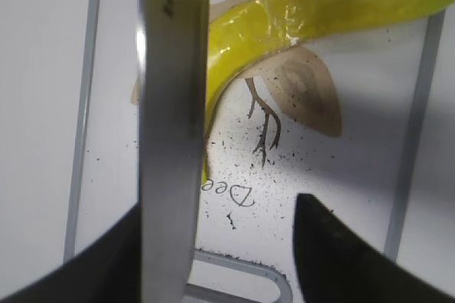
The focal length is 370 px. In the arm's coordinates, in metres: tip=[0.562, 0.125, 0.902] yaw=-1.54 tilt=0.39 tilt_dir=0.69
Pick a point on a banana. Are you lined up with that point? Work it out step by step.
Banana: at (320, 4)
Spot straight below the gripper: (274, 163)
Error right in the image ~ 0.027 m
Error up in the image ~ 0.091 m
Image right, in the arm's axes = (cos(yaw), sin(yaw)) = (cos(-1.54), sin(-1.54)) = (0.031, -1.000)
Image up, in the arm's axes = (-sin(yaw), cos(yaw)) = (1.000, 0.031)
Move = error right * image right + error up * image up = 0.027 * (0.031, -1.000) + 0.091 * (1.000, 0.031) = (0.092, -0.024) m
Goal = tip + move = (0.562, 0.125) + (0.092, -0.024) = (0.654, 0.101) m
Length of the move = sqrt(0.092**2 + (-0.024)**2) = 0.095 m
Lined up (within 0.02 m)? 0.095 >= 0.02, so no
